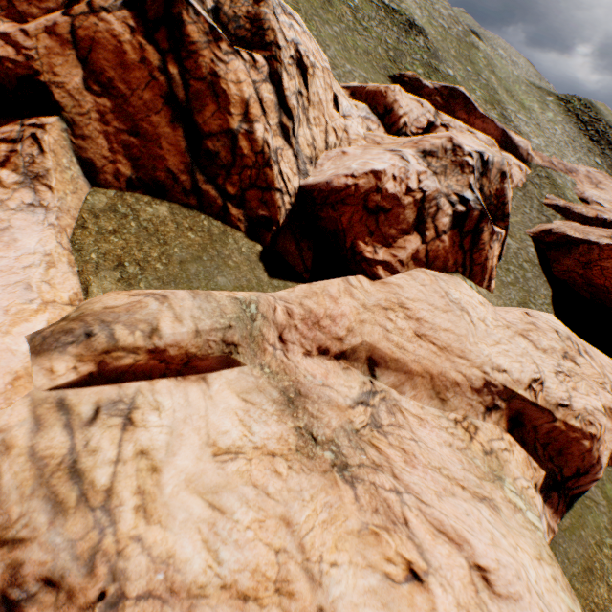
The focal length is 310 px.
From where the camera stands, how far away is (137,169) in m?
13.8

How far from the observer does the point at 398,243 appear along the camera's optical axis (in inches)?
644

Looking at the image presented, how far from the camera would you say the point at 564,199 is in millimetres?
32312

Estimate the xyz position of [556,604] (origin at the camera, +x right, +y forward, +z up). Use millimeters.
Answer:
(5963, 7297, -7126)

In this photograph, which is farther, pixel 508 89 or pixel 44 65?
pixel 508 89

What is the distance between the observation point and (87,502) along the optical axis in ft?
22.2

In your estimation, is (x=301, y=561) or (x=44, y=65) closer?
(x=301, y=561)

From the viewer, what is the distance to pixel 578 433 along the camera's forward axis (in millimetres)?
12680

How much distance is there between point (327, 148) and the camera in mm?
19047

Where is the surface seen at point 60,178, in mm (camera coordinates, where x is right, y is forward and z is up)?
(-9656, 12047, 5026)

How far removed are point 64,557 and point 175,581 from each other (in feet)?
7.38

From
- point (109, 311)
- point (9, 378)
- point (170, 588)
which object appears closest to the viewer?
point (170, 588)

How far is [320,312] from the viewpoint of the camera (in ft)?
44.3

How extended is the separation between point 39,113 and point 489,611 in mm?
21233

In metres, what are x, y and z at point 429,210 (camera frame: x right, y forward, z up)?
(6.68, 16.52, 5.14)

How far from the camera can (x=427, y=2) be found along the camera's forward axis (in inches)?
1871

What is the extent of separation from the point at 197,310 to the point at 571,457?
16.3 meters

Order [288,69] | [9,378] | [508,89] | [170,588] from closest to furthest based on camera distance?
[170,588] → [9,378] → [288,69] → [508,89]

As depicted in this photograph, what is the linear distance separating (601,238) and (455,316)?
65.1 ft

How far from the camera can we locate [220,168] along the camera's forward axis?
14422mm

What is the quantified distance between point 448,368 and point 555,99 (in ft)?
211

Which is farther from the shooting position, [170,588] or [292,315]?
[292,315]

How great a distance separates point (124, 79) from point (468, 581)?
2013 centimetres
